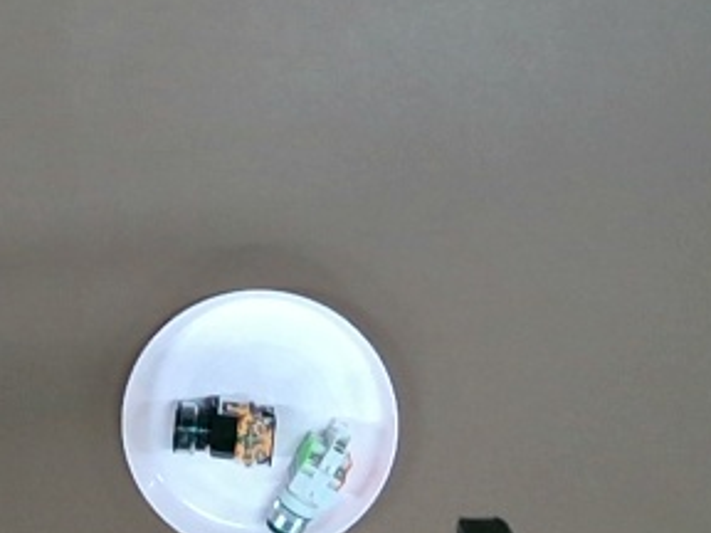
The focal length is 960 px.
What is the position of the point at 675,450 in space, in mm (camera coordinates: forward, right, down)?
(694, 216, 124)

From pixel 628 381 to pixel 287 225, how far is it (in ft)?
0.837

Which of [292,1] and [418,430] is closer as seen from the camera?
[292,1]

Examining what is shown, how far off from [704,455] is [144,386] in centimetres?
38.6

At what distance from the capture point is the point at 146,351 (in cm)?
63.3

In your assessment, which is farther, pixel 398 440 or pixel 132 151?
pixel 398 440

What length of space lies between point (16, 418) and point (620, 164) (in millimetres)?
447

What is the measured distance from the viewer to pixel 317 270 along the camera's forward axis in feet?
2.141

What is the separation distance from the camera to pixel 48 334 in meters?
0.644

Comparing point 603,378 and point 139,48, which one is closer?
point 139,48

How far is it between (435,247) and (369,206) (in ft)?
0.175

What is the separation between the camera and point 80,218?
633 millimetres

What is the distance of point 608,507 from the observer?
69.7 centimetres

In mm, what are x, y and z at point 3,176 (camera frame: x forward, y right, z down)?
(623, -238, -61)

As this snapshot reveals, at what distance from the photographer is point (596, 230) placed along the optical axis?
2.180 ft

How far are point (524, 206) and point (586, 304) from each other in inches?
3.14

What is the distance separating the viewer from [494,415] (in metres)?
0.679

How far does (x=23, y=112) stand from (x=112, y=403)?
0.209m

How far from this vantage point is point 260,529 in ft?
2.185

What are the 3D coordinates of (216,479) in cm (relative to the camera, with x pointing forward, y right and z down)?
(66.3, -9.7, 14.6)

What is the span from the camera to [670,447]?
694mm
